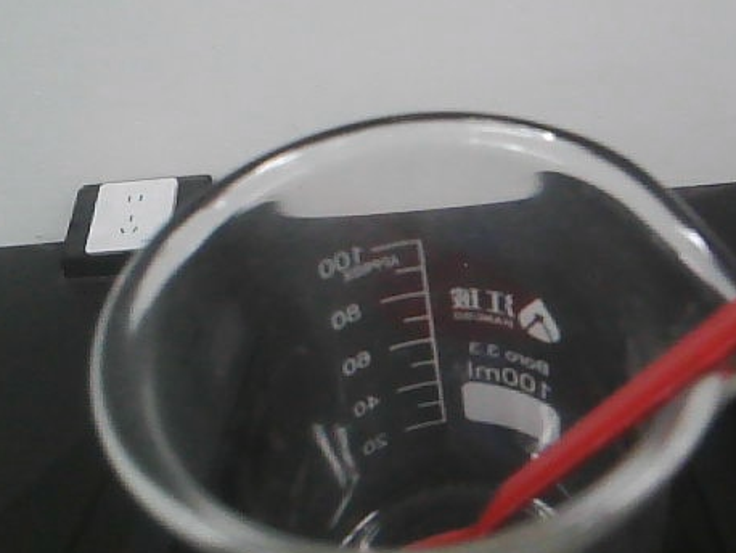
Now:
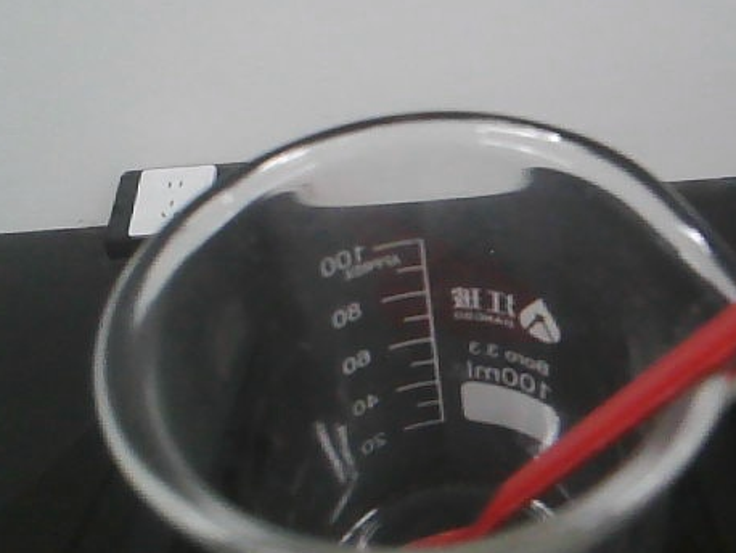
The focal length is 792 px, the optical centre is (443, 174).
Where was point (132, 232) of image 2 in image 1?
[89, 249]
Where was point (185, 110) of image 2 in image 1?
[145, 121]
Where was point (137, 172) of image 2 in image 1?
[95, 186]
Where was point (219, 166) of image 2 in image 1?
[180, 179]
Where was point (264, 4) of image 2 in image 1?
[226, 11]
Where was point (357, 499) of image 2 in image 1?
moved
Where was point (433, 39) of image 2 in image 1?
[401, 46]
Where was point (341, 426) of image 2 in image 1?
moved
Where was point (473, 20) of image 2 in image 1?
[442, 26]
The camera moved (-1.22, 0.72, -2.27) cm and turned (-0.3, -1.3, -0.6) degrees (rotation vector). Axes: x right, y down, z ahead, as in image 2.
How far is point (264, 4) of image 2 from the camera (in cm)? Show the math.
Match in image 1: (226, 11)
Lens distortion: small
With the camera's turn undone = (226, 11) rotated by (0.3, 1.3, 0.6) degrees = (247, 5)
Disparity in x = 247 - 264 = -17 px
Pixels from centre = 247 - 443 = -196 px
Depth = (focal length * move right - pixels from centre * move ahead) / disparity = (792 * (-1.22) - (-196) * (-2.27)) / (-17) = (-966.24 - 444.92) / (-17) = -1411.16 / (-17) = 83.0 cm
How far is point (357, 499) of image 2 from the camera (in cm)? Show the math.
Match in image 1: it moved, so can't triangulate
Estimated depth ~ 14.0 cm
